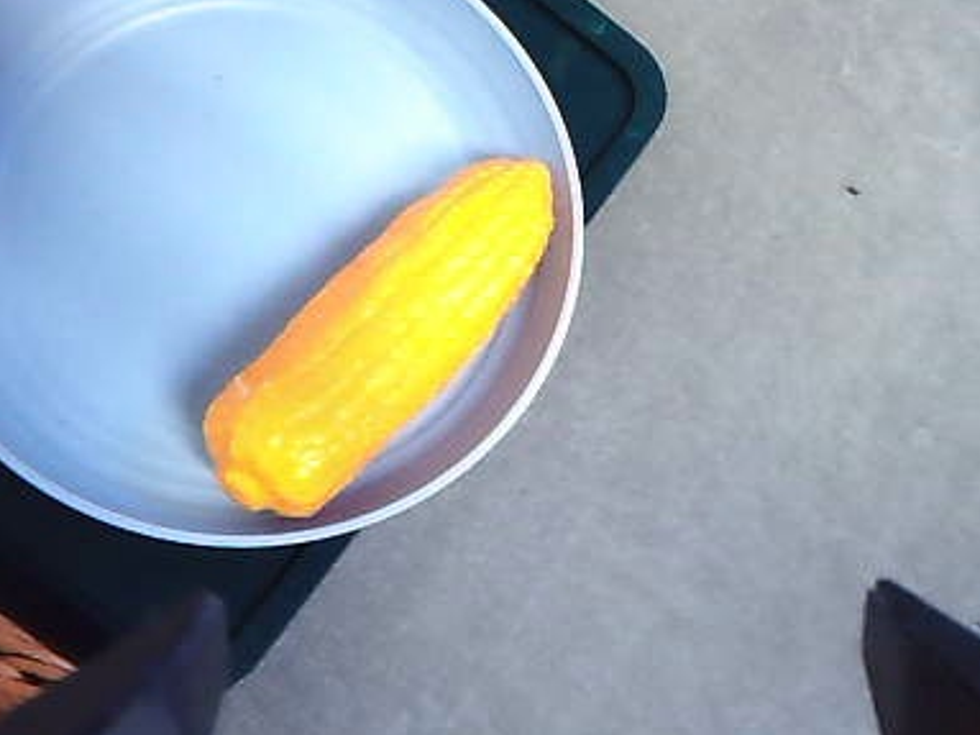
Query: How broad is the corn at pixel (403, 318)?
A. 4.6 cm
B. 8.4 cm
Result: A
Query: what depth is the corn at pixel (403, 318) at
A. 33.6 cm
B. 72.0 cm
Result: A
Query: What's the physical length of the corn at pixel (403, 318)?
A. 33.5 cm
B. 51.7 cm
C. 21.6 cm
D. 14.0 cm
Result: D
